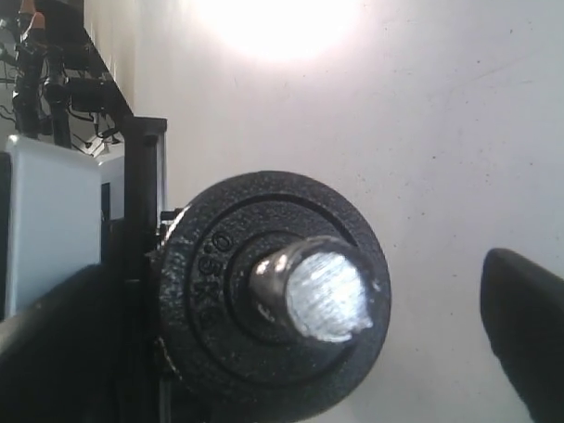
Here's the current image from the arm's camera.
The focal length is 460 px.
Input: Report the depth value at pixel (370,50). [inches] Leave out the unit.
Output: 10.2
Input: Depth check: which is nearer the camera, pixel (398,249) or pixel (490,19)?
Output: pixel (490,19)
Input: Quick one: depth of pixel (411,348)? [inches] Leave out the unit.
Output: 9.2
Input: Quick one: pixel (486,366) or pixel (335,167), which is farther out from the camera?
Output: pixel (335,167)
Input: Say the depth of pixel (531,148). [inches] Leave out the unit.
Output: 6.9
